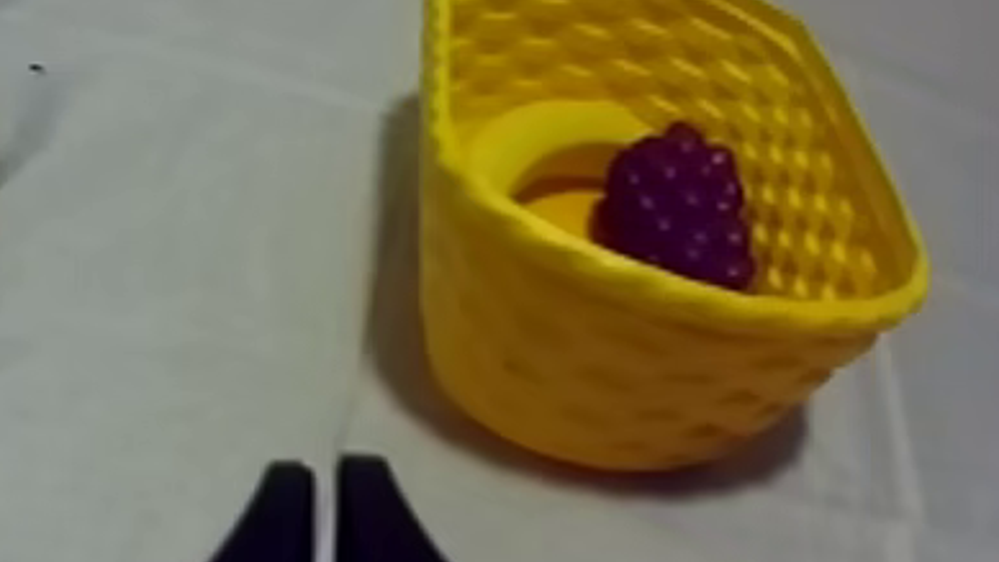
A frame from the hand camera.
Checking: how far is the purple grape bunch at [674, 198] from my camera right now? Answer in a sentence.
Relative to the camera, the purple grape bunch at [674, 198] sits at a depth of 38.2 cm.

